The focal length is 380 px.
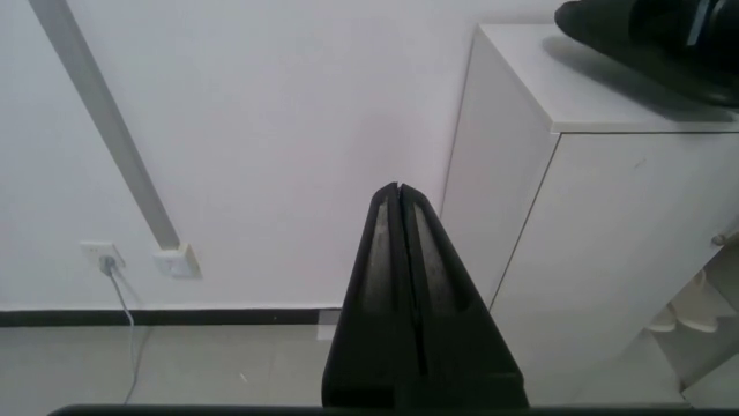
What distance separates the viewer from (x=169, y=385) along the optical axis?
90.9 cm

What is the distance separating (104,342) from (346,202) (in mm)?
770

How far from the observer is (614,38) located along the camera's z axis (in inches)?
13.62

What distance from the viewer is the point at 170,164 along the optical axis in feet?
2.20

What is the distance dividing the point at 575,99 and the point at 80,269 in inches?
40.25

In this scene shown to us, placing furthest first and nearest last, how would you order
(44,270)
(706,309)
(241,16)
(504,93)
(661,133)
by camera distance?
1. (44,270)
2. (706,309)
3. (241,16)
4. (504,93)
5. (661,133)

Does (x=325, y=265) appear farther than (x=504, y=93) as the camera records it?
Yes

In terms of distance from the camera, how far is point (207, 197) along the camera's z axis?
0.72 metres

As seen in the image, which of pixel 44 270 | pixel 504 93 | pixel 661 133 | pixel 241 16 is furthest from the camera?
pixel 44 270

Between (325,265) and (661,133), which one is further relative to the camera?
(325,265)

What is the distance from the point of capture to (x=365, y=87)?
0.59 metres

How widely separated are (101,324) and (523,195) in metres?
1.11

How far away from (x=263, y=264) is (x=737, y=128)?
79.6cm

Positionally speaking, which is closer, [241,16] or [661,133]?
[661,133]

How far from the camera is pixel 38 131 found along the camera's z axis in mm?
623

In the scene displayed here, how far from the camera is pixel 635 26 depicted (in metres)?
0.33

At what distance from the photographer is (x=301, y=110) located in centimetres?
60.8

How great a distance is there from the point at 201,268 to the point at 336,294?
320 mm

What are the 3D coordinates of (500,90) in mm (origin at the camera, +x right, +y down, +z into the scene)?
(155, -142, 438)

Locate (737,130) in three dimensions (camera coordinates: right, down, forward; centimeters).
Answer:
(31.7, -7.1, 32.1)

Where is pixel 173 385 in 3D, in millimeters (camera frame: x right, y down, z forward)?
(-466, 416, 909)

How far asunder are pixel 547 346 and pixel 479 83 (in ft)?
1.34

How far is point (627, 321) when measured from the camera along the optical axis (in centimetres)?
54.6
